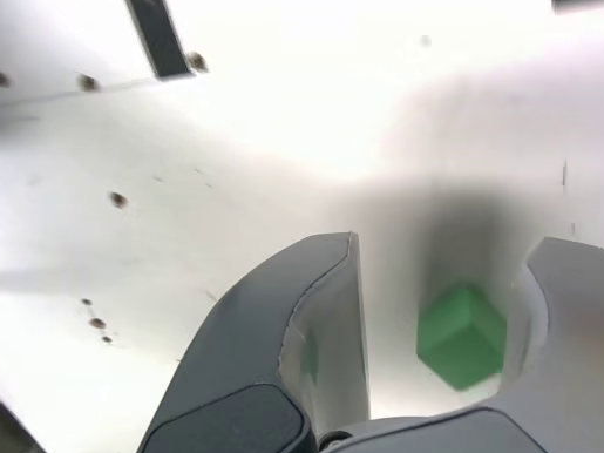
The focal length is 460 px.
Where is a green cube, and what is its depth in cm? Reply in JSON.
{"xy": [462, 329], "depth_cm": 25.3}
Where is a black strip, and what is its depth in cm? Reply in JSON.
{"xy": [151, 18], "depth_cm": 21.6}
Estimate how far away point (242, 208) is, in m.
0.27
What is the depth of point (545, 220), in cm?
24.5
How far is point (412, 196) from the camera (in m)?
0.25
